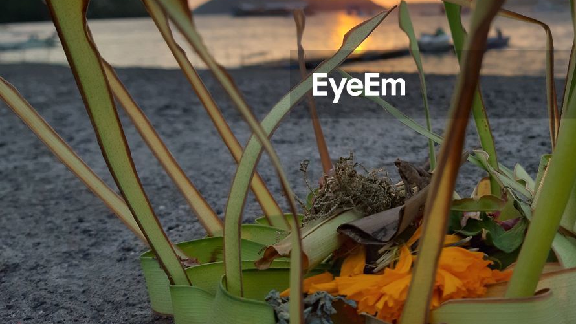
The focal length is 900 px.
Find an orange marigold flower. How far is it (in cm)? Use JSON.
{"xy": [398, 280], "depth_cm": 28.0}
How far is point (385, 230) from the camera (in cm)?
30.1
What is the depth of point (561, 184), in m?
0.256
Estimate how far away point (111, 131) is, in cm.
29.0
